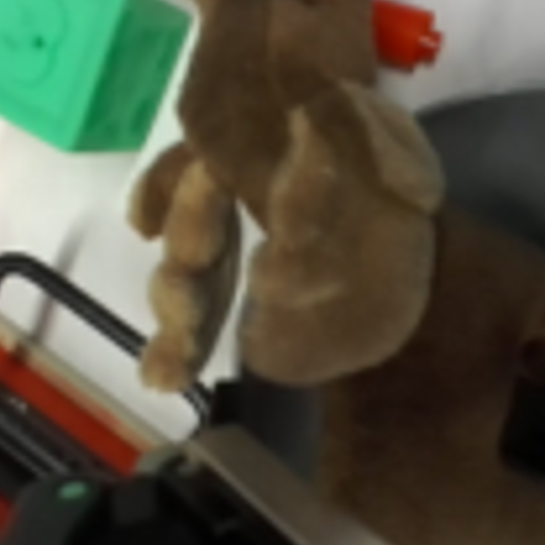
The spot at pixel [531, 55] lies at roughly 21.7cm from the camera.
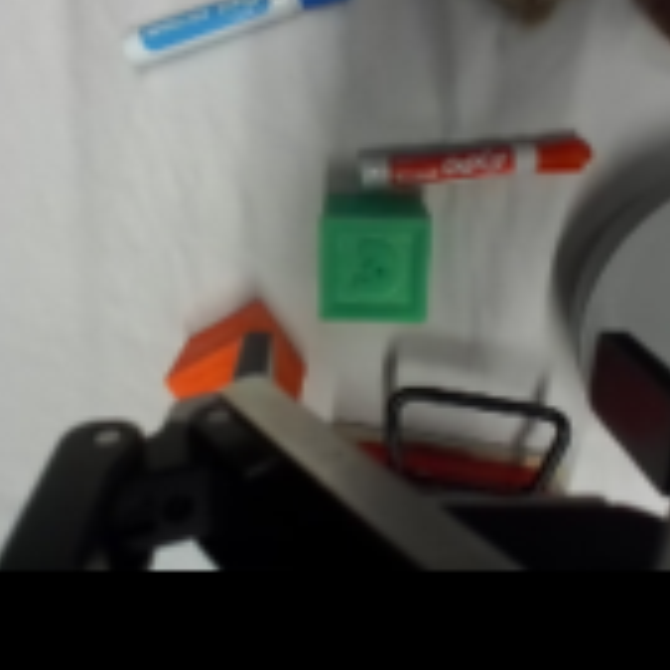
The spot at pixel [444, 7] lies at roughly 29.6cm from the camera.
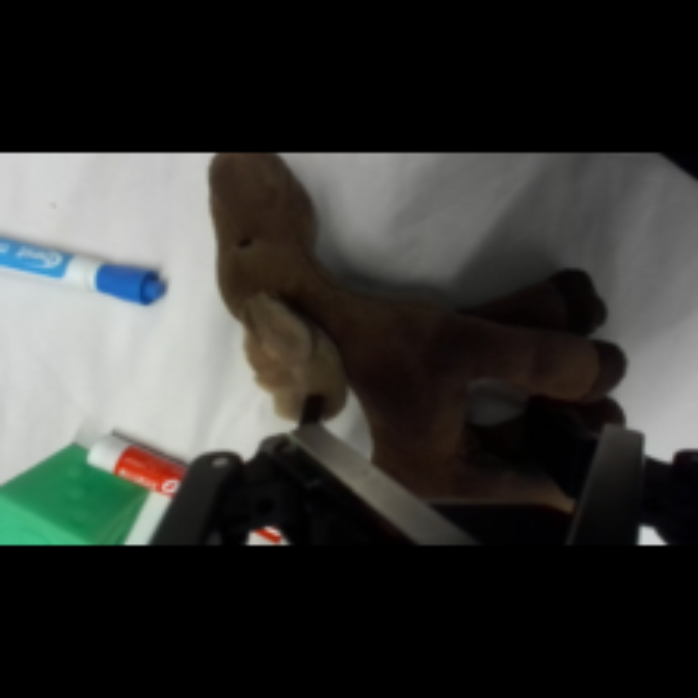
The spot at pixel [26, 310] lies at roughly 21.0cm from the camera.
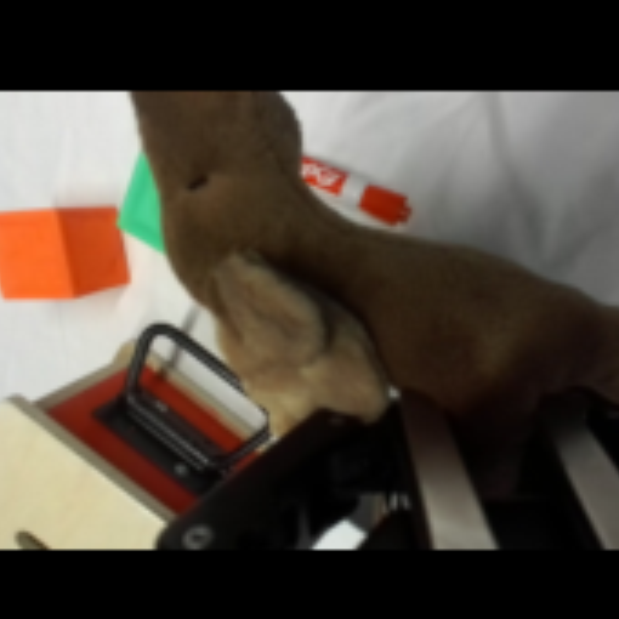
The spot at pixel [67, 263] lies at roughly 28.4cm from the camera.
